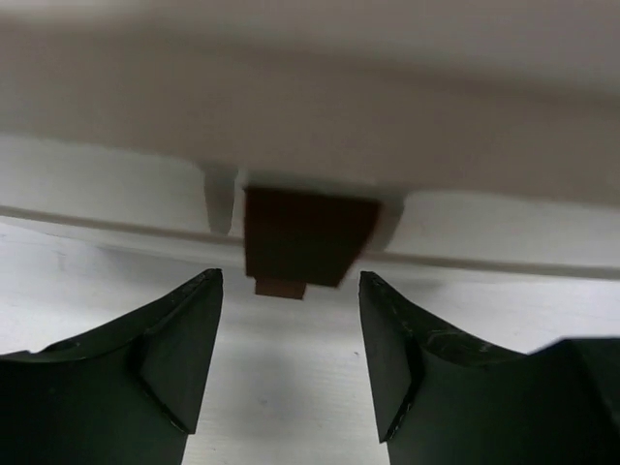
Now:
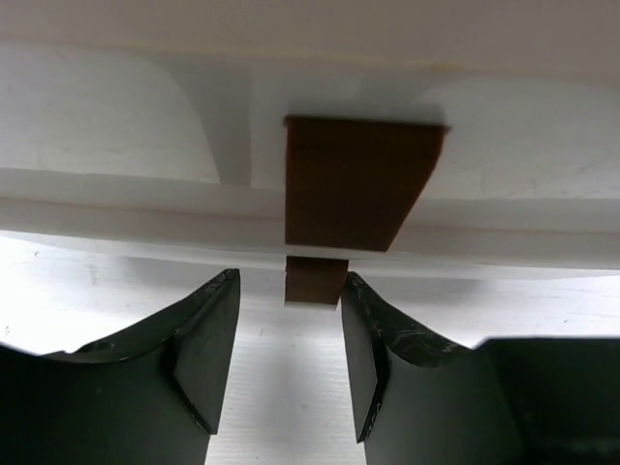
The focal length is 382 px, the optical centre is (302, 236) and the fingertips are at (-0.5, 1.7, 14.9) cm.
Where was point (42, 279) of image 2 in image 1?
[6, 262]
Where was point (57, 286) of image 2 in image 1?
[21, 270]
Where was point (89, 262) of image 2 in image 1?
[58, 248]
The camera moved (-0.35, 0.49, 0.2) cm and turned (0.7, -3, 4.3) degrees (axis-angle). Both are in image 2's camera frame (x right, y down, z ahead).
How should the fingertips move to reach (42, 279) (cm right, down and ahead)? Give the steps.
Match in image 1: (6, 262)
Lens distortion: small
Corrected for the turn = (6, 262) rotated by (-0.7, 3, -4.3) degrees = (39, 286)
Shift in y = 286 − 279 = 7 px, too small to triangulate
Depth by eye ≈ 25.3 cm
Right of the camera ≈ -17.5 cm
Down from the camera ≈ 2.9 cm
Offset = (right, down, depth) − fingertips = (-17.5, 2.9, 25.3) − (-0.5, 1.7, 14.9) = (-17.0, 1.2, 10.4) cm
Is that point where the fingertips would close? no
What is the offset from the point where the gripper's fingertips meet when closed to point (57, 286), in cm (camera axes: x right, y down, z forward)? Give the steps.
Match in image 1: (21, 270)
Lens distortion: small
Corrected for the turn = (21, 270) rotated by (-0.7, 3, -4.3) degrees = (54, 293)
Shift in y = 293 − 286 = 7 px, too small to triangulate
Depth by eye ≈ 25.3 cm
Right of the camera ≈ -16.5 cm
Down from the camera ≈ 3.4 cm
Offset = (right, down, depth) − fingertips = (-16.5, 3.4, 25.3) − (-0.5, 1.7, 14.9) = (-16.0, 1.7, 10.4) cm
Is that point where the fingertips would close? no
